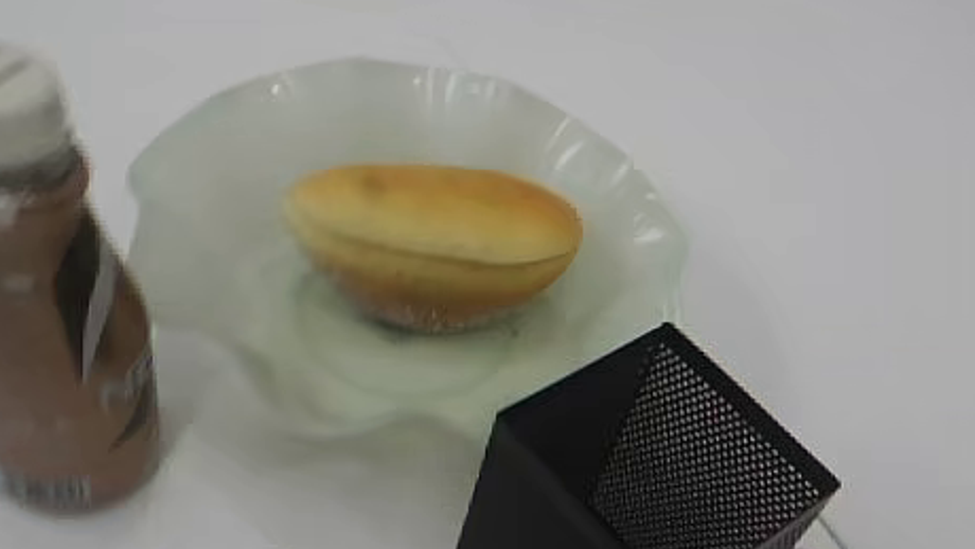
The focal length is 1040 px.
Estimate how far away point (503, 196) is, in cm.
41.6
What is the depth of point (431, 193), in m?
0.41
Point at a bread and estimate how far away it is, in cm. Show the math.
Location: (435, 249)
Edge pixels: (304, 249), (577, 249)
Apparent size = 577 - 304 = 273 px
Physical size ≈ 11.0 cm
Distance = focal length · physical size / apparent size = 1040 · 11.0 / 273 = 41.9 cm
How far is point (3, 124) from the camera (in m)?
0.26
